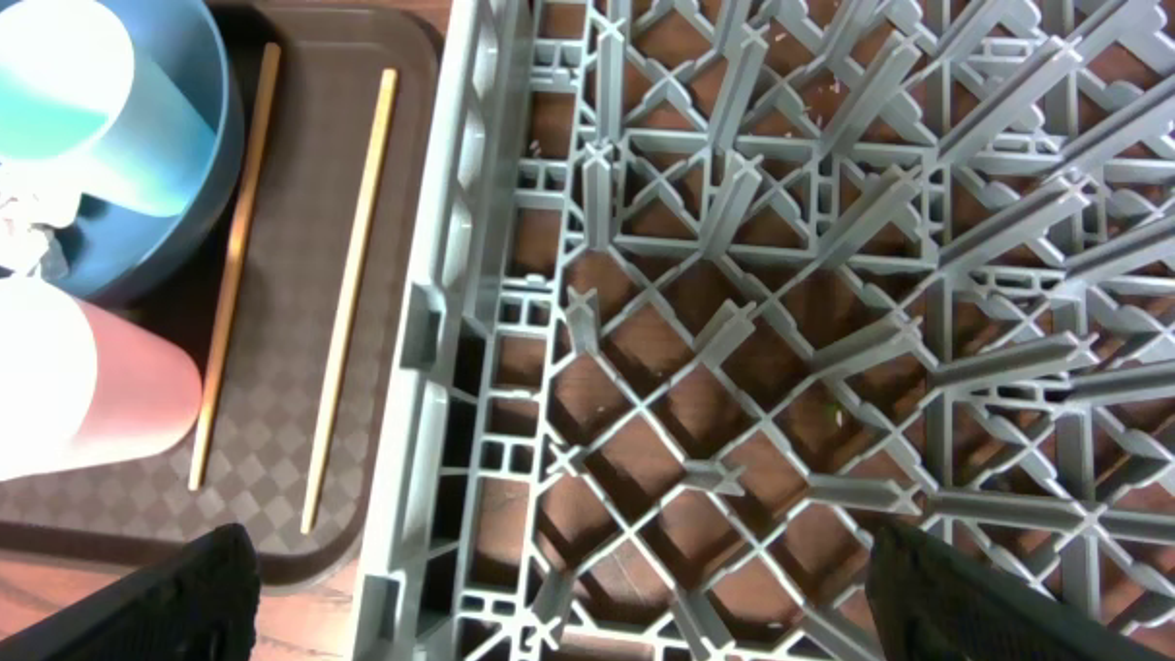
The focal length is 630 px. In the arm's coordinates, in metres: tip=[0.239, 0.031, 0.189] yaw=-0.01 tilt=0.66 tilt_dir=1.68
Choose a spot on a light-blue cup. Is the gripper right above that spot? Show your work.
Light-blue cup: at (70, 105)
Spot straight below the gripper: (589, 519)
Error right in the picture ≈ -0.235 m
Error up in the picture ≈ 0.182 m
Picture right, in the arm's axes = (cos(yaw), sin(yaw)) = (cos(-0.01), sin(-0.01)) = (1.000, -0.010)
Picture up, in the arm's axes = (-sin(yaw), cos(yaw)) = (0.010, 1.000)
Move = error right * picture right + error up * picture up = -0.235 * (1.000, -0.010) + 0.182 * (0.010, 1.000) = (-0.233, 0.184) m
New position = tip + move = (0.239, 0.031) + (-0.233, 0.184) = (0.006, 0.215) m
Distance to move = sqrt((-0.233)^2 + 0.184^2) = 0.297 m
Lined up (within 0.02 m)? 0.297 >= 0.02, so no
